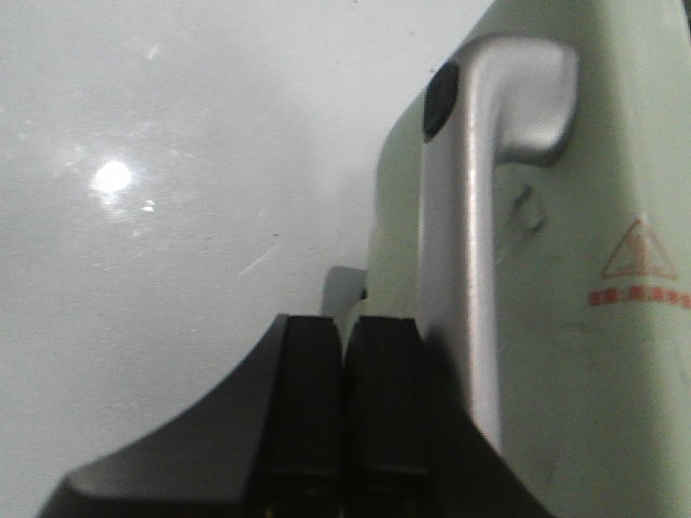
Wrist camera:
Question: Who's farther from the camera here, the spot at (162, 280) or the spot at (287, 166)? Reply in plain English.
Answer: The spot at (287, 166), it's more distant.

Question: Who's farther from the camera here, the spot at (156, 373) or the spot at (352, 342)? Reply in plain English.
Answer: The spot at (156, 373), it's more distant.

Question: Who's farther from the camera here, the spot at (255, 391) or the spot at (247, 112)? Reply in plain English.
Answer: The spot at (247, 112), it's more distant.

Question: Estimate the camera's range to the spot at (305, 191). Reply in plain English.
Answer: Looks like 377 mm.

